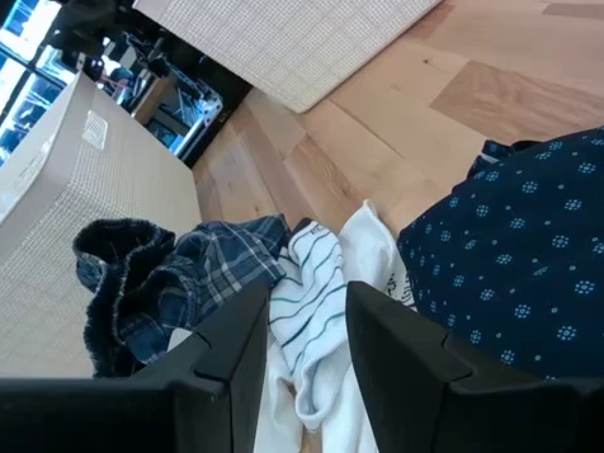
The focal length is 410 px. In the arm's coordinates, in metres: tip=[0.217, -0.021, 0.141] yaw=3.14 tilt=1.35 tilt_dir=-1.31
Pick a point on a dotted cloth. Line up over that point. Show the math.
Dotted cloth: pixel (537, 254)
Spot straight below the gripper: (553, 444)
Offset right in the image ≈ 0.043 m, ignoring height (the point only appears left of the landing spot because of the viewpoint)
Offset up in the image ≈ 0.033 m
Image right, in the arm's axes = (cos(yaw), sin(yaw)) = (cos(3.14), sin(3.14)) = (-1.000, 0.002)
Image up, in the arm's axes = (-sin(yaw), cos(yaw)) = (-0.002, -1.000)
Move = offset right × image right + offset up × image up = 0.043 × (-1.000, 0.002) + 0.033 × (-0.002, -1.000) = (-0.043, -0.033) m
Goal = tip + move = (0.217, -0.021) + (-0.043, -0.033) = (0.174, -0.054) m
Length of the move = √((-0.043)² + (-0.033)²) = 0.054 m
Lined up to begin with (within 0.02 m)? 0.054 ≥ 0.02, so no
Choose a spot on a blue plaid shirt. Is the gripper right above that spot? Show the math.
Blue plaid shirt: pixel (161, 282)
Spot straight below the gripper: (553, 444)
Offset right in the image ≈ -0.162 m
Offset up in the image ≈ 0.133 m
Image right, in the arm's axes = (cos(yaw), sin(yaw)) = (cos(3.14), sin(3.14)) = (-1.000, 0.002)
Image up, in the arm's axes = (-sin(yaw), cos(yaw)) = (-0.002, -1.000)
Move = offset right × image right + offset up × image up = -0.162 × (-1.000, 0.002) + 0.133 × (-0.002, -1.000) = (0.162, -0.133) m
Goal = tip + move = (0.217, -0.021) + (0.162, -0.133) = (0.379, -0.154) m
Length of the move = √(0.162² + (-0.133)²) = 0.210 m
Lined up (within 0.02 m)? 0.210 ≥ 0.02, so no
